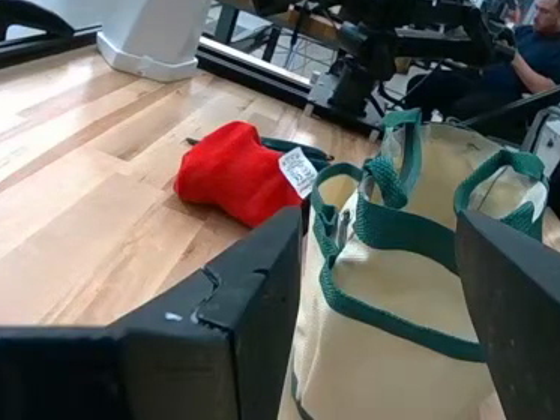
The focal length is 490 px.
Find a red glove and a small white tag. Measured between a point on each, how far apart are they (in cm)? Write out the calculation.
Red glove: at (231, 177), depth ≈ 39.7 cm
Small white tag: at (298, 170), depth ≈ 39.1 cm
Gap in the image plane ≈ 5.5 cm
Depth gap = 39.7 - 39.1 = 0.6 cm
Total distance = √(gap in the image plane² + depth gap²) = √(5.5² + 0.6²) = 5.5 cm
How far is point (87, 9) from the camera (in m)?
3.480
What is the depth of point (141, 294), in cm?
31.2
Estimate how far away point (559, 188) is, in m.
0.774
